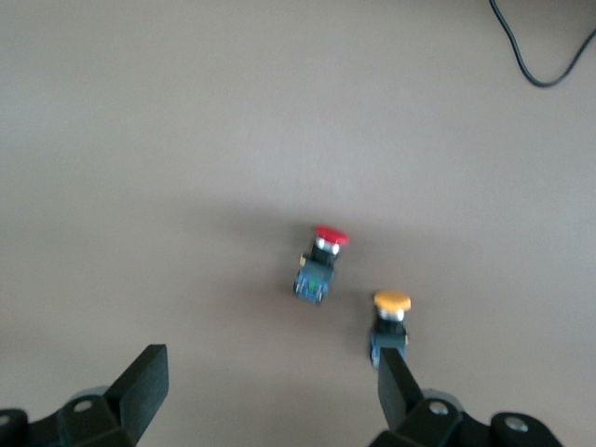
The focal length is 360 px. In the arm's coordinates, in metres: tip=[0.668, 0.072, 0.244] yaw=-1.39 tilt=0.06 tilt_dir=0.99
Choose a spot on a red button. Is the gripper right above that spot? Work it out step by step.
Red button: pixel (318, 261)
Spot straight below the gripper: (299, 261)
Offset right in the picture ≈ 0.021 m
Offset up in the picture ≈ 0.004 m
Picture right, in the arm's axes = (cos(yaw), sin(yaw)) = (cos(-1.39), sin(-1.39)) = (0.180, -0.984)
Picture up, in the arm's axes = (-sin(yaw), cos(yaw)) = (0.984, 0.180)
Move = offset right * picture right + offset up * picture up = 0.021 * (0.180, -0.984) + 0.004 * (0.984, 0.180) = (0.008, -0.020) m
Target = tip + move = (0.668, 0.072) + (0.008, -0.020) = (0.676, 0.052) m
Distance to move = sqrt(0.008^2 + (-0.020)^2) = 0.022 m
Lined up (within 0.02 m)? 0.022 >= 0.02, so no
